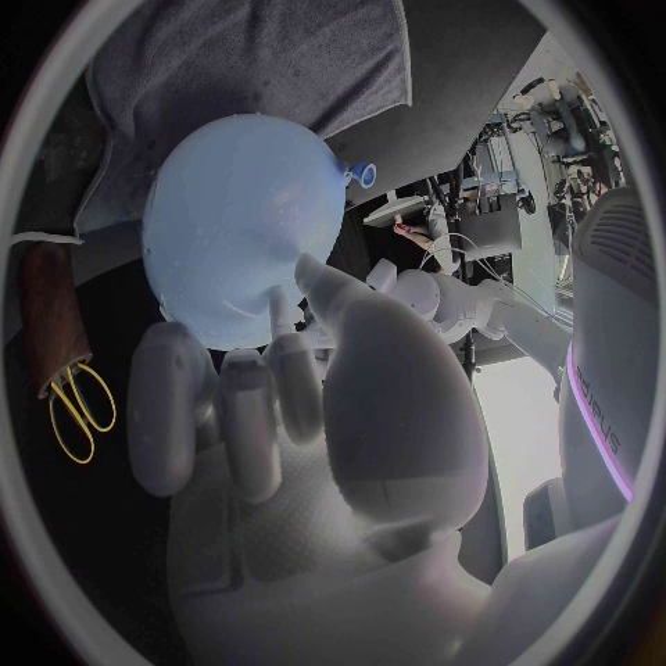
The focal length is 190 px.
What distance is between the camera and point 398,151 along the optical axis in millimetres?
293

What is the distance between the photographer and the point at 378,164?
1.091ft

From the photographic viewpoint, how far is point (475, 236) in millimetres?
997

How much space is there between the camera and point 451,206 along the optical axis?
1.896 feet

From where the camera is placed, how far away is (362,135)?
0.721 feet

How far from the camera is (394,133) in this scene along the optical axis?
23.0 cm

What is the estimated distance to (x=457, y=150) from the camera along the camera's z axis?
0.30 m

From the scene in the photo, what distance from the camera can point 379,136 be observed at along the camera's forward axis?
231 millimetres

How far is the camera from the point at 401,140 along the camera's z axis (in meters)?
0.25

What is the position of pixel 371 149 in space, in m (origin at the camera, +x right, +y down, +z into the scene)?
(0.078, -0.260, 0.264)
